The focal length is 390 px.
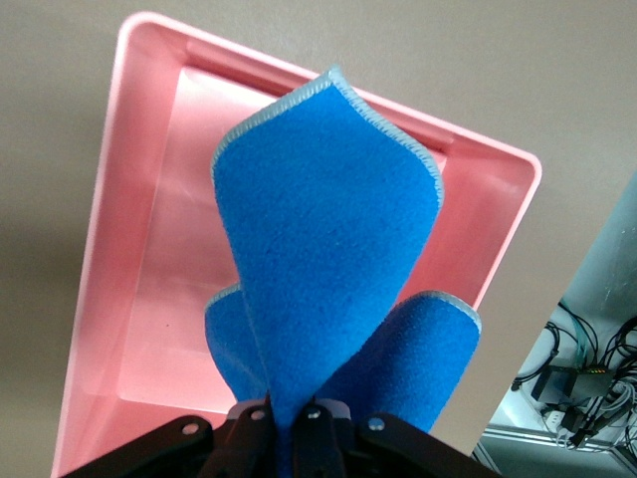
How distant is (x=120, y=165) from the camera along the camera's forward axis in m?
0.21

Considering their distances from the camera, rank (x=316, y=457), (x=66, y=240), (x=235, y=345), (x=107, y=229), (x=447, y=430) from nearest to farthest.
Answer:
(x=316, y=457), (x=235, y=345), (x=107, y=229), (x=66, y=240), (x=447, y=430)

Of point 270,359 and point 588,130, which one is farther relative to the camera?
point 588,130

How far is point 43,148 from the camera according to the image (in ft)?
0.90

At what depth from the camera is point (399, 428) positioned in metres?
0.11

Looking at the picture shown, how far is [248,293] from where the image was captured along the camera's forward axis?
0.13 metres

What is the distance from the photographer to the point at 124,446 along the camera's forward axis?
3.99 inches

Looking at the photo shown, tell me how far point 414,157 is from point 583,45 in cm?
28.4

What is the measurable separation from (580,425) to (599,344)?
1.091 feet

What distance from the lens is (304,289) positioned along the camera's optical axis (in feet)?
0.41

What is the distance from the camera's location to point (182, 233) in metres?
0.31

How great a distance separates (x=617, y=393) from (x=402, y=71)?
165.8 centimetres

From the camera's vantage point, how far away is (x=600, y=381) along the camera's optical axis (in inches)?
52.87

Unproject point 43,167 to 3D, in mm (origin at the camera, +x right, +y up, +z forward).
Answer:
(-202, 53, 278)

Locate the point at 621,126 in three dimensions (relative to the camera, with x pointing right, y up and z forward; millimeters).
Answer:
(269, 102, 342)

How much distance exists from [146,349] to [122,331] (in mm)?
33

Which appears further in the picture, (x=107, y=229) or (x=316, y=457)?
(x=107, y=229)

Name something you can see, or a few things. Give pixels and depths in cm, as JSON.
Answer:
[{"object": "blue cloth", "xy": [328, 239], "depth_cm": 12.8}, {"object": "pink bin", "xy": [149, 249], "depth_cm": 31.0}]
